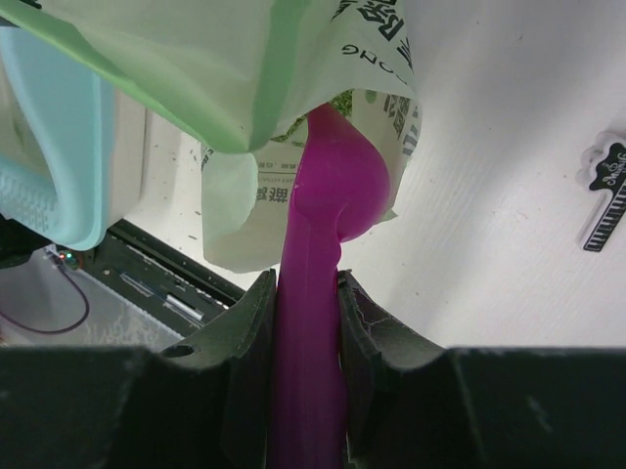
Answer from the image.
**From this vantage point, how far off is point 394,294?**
About 44.0 cm from the camera.

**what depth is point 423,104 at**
I'd estimate 34.9 cm.

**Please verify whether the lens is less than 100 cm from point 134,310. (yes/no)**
Yes

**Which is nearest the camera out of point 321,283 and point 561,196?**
I'd say point 321,283.

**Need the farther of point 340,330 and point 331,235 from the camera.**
Farther: point 331,235

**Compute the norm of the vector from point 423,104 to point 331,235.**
Best guess: 25.5 cm.

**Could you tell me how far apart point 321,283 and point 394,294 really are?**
It's about 33.1 cm.

